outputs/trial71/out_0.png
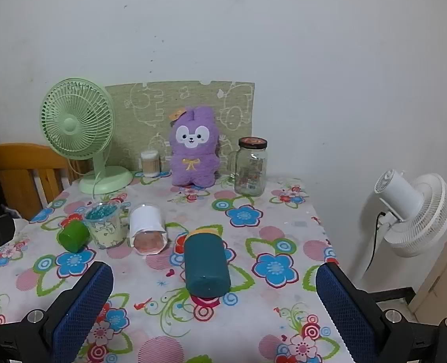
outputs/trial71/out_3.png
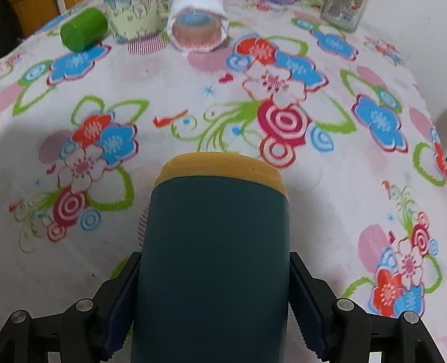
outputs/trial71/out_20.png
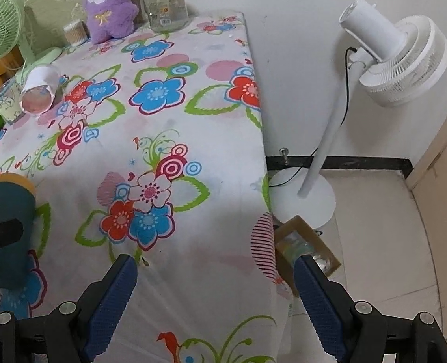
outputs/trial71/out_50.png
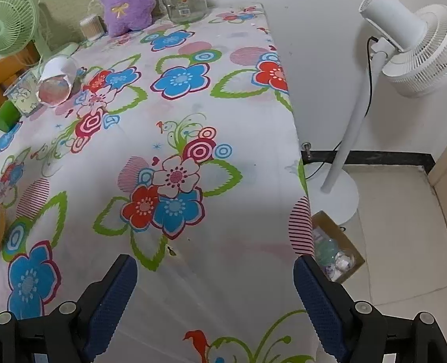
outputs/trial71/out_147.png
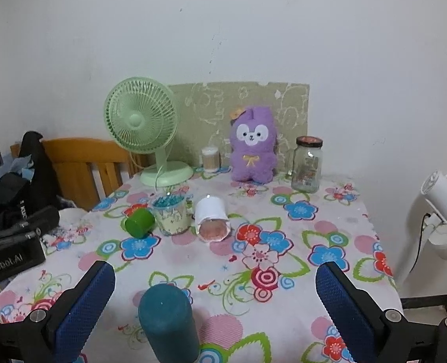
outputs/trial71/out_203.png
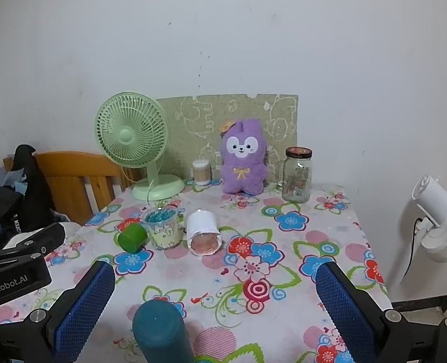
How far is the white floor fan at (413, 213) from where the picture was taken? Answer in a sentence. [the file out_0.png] The white floor fan at (413, 213) lies at roughly 569 millimetres from the camera.
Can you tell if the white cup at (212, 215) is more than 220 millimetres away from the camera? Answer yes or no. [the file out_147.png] yes
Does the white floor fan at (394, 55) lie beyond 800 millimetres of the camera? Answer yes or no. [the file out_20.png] no
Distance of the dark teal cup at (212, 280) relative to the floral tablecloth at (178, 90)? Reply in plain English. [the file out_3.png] Straight-line distance, the floral tablecloth at (178, 90) to the dark teal cup at (212, 280): 186 millimetres.
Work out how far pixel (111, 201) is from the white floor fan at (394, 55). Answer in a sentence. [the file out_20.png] The 3D distance between pixel (111, 201) and the white floor fan at (394, 55) comes to 623 millimetres.
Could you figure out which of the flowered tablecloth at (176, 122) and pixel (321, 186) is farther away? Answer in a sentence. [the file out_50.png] Of the flowered tablecloth at (176, 122) and pixel (321, 186), the more distant from the viewpoint is pixel (321, 186).
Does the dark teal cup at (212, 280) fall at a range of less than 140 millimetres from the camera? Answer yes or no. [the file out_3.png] yes
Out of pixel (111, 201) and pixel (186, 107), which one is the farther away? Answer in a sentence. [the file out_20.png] Of pixel (111, 201) and pixel (186, 107), the more distant from the viewpoint is pixel (186, 107).
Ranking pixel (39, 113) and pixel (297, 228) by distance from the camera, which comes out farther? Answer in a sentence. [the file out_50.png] Comparing pixel (297, 228) and pixel (39, 113), the more distant object is pixel (39, 113).
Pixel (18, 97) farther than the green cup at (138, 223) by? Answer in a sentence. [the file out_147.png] The depth offset of pixel (18, 97) relative to the green cup at (138, 223) is 451 millimetres.
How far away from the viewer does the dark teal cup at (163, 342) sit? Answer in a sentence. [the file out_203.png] The dark teal cup at (163, 342) sits 190 millimetres from the camera.
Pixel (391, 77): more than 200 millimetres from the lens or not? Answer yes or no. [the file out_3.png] yes
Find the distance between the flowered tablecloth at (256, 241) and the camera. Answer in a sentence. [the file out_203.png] The flowered tablecloth at (256, 241) is at a depth of 509 millimetres.
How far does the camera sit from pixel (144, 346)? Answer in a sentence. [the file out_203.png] Looking through the camera, pixel (144, 346) is about 191 millimetres away.
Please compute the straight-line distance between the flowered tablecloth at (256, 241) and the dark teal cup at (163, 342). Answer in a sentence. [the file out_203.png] The real-world distance between the flowered tablecloth at (256, 241) and the dark teal cup at (163, 342) is approximately 344 millimetres.
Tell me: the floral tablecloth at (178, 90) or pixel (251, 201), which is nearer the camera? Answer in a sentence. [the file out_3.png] Looking at the floral tablecloth at (178, 90) and pixel (251, 201), what sits nearer the lens is pixel (251, 201).
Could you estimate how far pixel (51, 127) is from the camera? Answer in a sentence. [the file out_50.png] From where the picture was taken, pixel (51, 127) is about 298 millimetres away.
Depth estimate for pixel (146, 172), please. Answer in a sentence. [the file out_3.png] The photo places pixel (146, 172) at a depth of 169 millimetres.
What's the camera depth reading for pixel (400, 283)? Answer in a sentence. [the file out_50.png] Pixel (400, 283) appears at a camera distance of 693 millimetres.
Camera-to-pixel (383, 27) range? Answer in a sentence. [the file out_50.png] The camera is separated from pixel (383, 27) by 379 millimetres.
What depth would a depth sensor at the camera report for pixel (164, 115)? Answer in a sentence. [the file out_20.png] Relative to the camera, pixel (164, 115) sits at a depth of 279 millimetres.
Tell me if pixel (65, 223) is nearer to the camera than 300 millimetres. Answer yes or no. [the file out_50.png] yes
